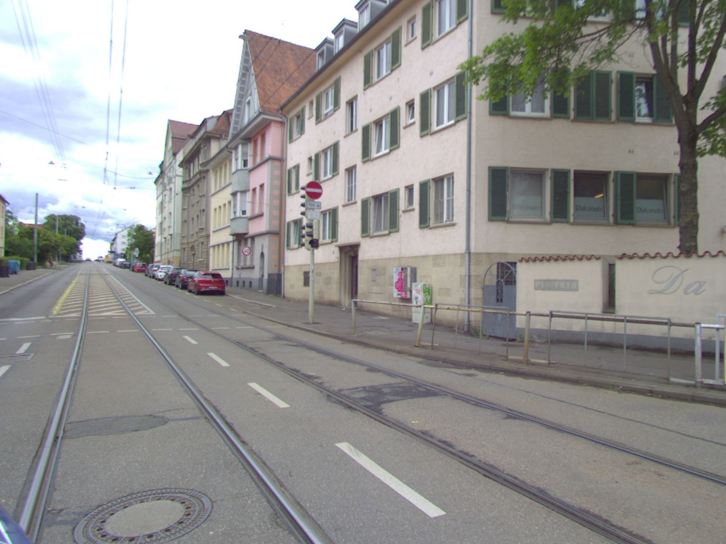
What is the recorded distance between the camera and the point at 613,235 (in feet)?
46.1

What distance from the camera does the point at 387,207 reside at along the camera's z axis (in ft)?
60.5

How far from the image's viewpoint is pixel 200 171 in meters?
52.6

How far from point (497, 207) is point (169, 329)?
1023 centimetres

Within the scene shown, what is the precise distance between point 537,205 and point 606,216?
2088mm

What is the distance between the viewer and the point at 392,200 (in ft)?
58.3

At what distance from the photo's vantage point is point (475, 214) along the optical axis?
13.8 m

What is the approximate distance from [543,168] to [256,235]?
22.8m

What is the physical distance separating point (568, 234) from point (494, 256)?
229cm

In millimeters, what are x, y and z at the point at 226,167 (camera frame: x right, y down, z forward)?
(-11303, -8429, 41389)

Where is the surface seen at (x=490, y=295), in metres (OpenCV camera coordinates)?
(3.52, 0.65, 13.51)

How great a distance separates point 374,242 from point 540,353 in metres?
9.74

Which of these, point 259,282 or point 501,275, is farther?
point 259,282

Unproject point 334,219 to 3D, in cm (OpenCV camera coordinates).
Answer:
(-125, -229, 2225)

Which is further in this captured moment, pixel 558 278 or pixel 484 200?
pixel 484 200

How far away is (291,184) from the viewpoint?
89.6 feet

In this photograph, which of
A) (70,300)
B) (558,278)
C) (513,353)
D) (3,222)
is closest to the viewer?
(513,353)

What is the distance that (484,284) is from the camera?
45.3 ft

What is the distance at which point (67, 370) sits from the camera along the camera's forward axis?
8.61m

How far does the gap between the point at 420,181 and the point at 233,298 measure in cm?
1820

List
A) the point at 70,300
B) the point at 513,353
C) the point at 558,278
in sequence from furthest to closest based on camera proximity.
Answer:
the point at 70,300
the point at 558,278
the point at 513,353

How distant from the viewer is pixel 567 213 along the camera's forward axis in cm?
1395
